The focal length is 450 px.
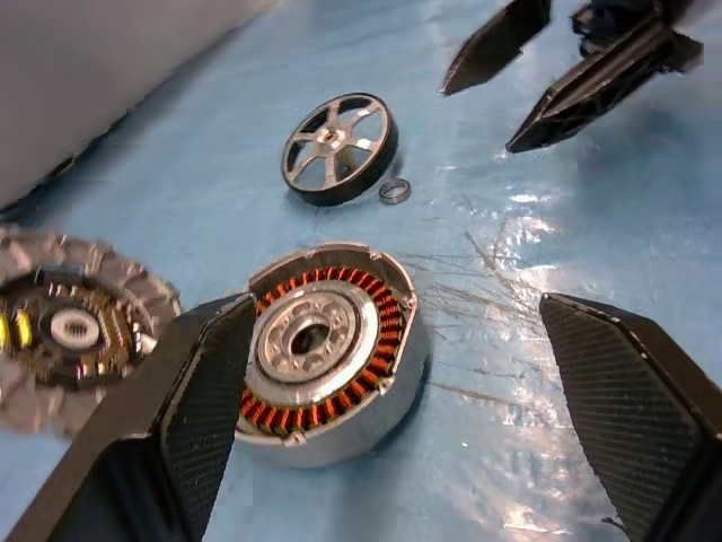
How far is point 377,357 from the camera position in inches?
6.34

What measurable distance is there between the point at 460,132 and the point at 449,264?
0.119m

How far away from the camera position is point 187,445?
0.066m

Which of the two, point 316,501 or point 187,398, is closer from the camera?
point 187,398

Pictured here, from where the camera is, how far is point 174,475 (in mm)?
62

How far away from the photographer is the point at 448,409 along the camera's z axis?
16.6cm

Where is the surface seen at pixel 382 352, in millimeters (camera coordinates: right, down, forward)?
(8, 28, 161)

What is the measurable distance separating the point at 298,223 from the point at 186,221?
0.362ft

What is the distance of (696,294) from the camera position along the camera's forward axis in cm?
16.3

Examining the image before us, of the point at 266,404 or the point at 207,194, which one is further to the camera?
the point at 207,194

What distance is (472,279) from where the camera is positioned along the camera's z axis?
20.4 centimetres

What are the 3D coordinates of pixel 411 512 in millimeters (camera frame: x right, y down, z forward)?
(16, 80, 149)

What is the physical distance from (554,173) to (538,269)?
0.219 ft

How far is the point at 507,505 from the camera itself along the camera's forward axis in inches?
5.47

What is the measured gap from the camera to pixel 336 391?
0.156 meters

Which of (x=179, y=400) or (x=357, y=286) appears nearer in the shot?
(x=179, y=400)

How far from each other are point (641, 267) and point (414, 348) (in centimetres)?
9.9
